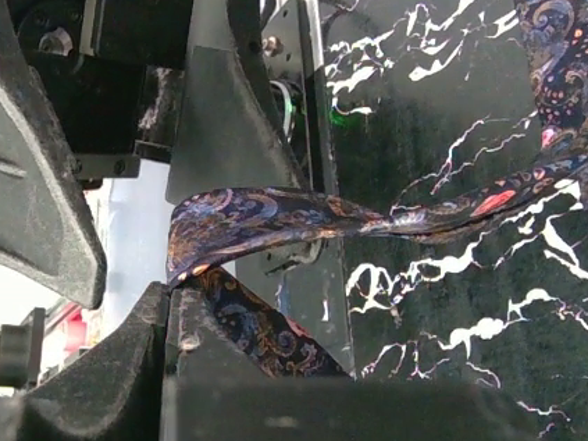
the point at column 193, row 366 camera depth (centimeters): 9
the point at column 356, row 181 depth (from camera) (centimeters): 36
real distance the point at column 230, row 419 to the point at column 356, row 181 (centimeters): 33
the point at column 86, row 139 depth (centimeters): 21
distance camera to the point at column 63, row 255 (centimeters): 13
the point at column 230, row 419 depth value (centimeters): 3
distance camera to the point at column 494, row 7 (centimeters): 29
